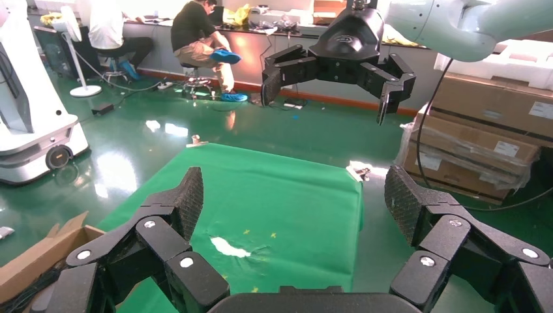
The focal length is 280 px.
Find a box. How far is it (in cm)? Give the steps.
Position in the image: (505, 107)
Edges: (490, 132), (504, 80)
Apparent size = sqrt((504 - 490)^2 + (132 - 80)^2) = 54 px
Physical size: about 29.9 cm
Distance = focal length * physical size / apparent size = 280 * 29.9 / 54 = 155.0 cm
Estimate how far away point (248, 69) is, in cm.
342.4
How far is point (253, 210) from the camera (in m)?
0.727
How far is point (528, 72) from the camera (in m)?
1.586
